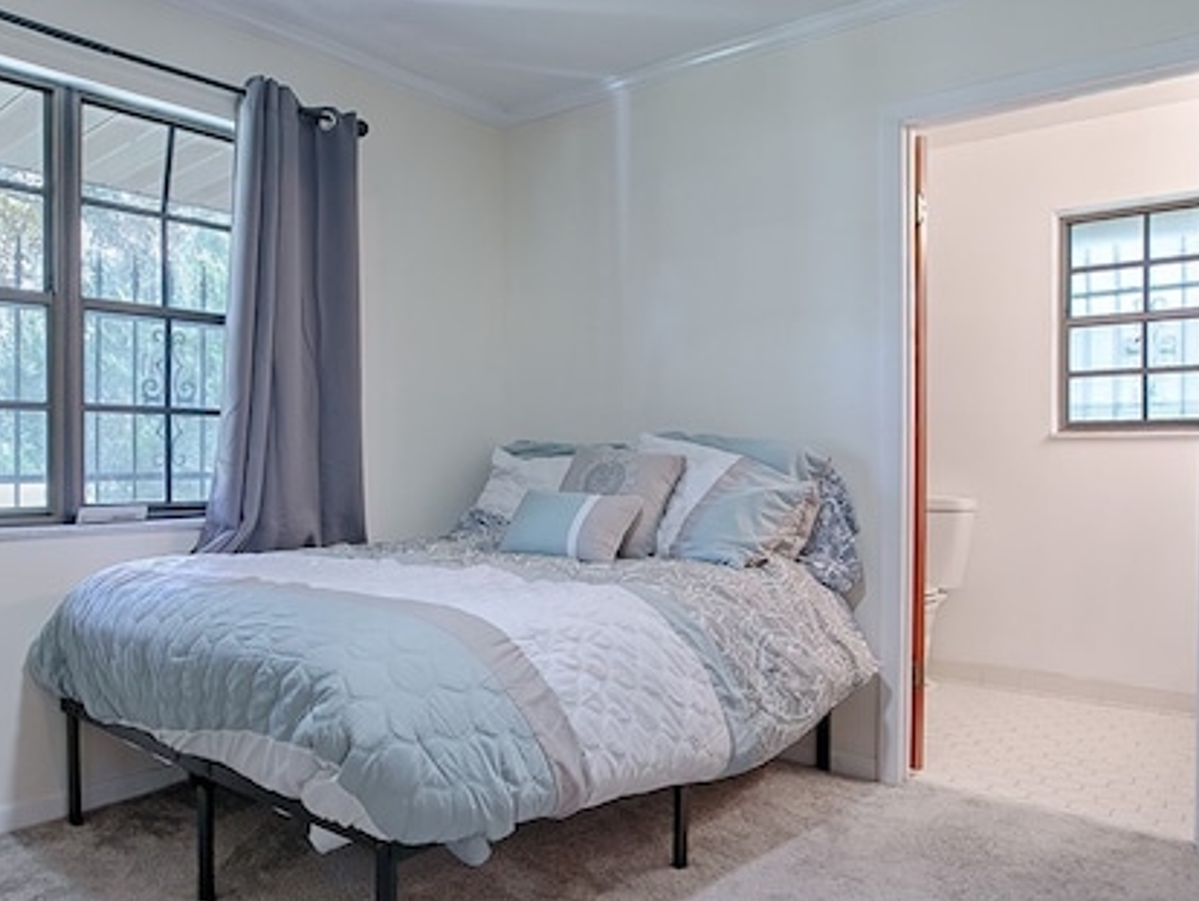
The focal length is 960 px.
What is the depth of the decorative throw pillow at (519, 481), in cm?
353.9
